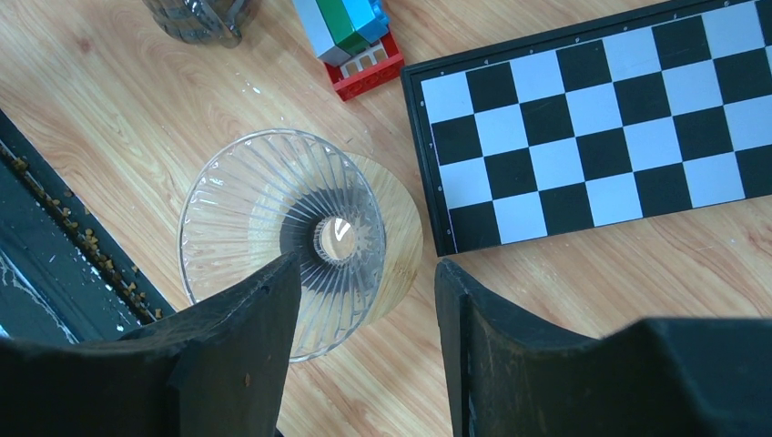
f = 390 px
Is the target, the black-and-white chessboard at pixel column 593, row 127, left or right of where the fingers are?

right

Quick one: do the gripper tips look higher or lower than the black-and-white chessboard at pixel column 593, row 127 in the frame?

lower

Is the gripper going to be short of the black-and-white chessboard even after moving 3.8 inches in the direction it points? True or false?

true

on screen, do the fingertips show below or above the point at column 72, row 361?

above

